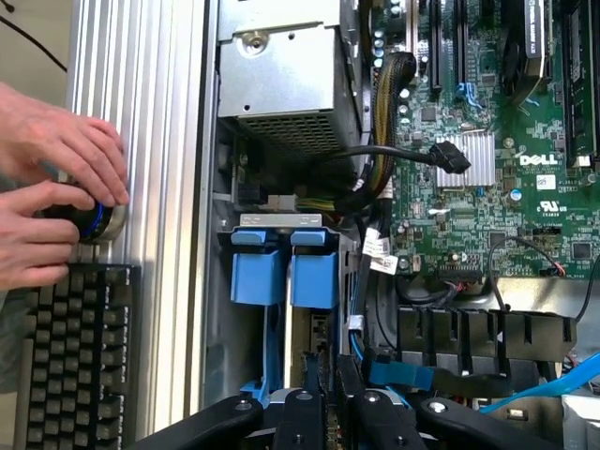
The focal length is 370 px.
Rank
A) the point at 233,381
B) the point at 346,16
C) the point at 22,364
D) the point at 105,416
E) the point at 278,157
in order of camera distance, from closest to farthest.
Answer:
the point at 346,16 < the point at 233,381 < the point at 278,157 < the point at 105,416 < the point at 22,364

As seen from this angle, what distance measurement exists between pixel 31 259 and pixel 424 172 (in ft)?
1.12

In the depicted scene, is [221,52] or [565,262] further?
[565,262]

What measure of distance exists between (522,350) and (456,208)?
12.3cm

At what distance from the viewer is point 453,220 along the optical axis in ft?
0.98

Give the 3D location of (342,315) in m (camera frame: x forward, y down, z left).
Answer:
(0.194, 0.045, -0.023)

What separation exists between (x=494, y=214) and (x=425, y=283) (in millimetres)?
78

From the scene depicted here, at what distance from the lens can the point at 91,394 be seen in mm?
350

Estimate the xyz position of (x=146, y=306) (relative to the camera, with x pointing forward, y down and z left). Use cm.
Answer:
(38.3, 8.0, 15.9)

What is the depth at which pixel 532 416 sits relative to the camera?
0.21 m

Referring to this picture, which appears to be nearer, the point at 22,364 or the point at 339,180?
the point at 339,180

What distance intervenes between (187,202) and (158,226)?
40 mm

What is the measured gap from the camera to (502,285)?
29.9 centimetres

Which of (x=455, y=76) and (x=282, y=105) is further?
(x=455, y=76)

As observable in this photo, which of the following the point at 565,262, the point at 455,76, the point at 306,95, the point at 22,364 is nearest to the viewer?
the point at 306,95

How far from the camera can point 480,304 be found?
0.30 m

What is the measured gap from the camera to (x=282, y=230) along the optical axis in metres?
0.20

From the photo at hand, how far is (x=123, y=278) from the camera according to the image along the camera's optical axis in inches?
14.22

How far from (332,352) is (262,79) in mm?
145

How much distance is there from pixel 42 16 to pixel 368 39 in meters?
1.73

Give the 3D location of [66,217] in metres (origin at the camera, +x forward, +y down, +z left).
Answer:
(0.350, -0.011, 0.224)

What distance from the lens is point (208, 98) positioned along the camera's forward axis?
193mm

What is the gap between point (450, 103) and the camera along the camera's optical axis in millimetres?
309
